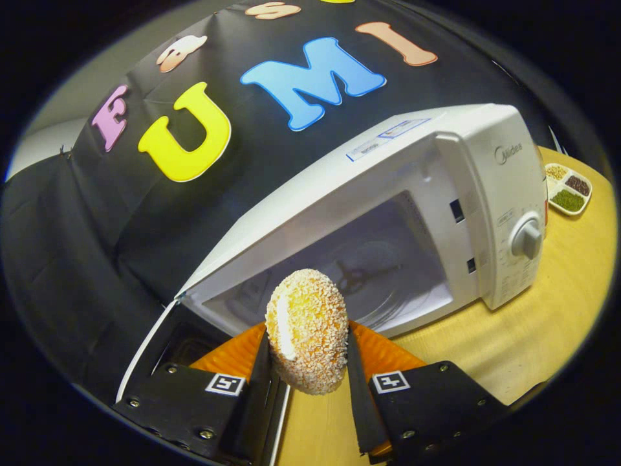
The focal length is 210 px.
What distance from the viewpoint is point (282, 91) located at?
1.431ft

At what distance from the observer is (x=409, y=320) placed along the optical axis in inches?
8.05

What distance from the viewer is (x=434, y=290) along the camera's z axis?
21.1cm

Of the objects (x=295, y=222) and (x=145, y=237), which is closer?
(x=295, y=222)

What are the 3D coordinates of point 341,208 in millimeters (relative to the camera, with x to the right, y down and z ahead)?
(21, -19, 133)

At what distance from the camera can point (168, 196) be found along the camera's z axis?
0.575 meters

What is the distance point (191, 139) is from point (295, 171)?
1.134ft

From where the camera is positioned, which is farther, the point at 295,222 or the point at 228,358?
the point at 295,222

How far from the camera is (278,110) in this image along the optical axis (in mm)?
464

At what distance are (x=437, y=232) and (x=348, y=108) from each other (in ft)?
1.593

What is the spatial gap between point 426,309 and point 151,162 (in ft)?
2.777

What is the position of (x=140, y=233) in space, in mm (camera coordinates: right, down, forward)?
(-634, -4, 580)

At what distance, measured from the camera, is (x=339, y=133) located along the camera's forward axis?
1.595 feet

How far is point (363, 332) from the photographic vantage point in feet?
0.384

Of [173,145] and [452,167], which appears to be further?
[173,145]

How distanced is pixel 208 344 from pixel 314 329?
0.161 metres

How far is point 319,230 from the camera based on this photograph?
14.3cm
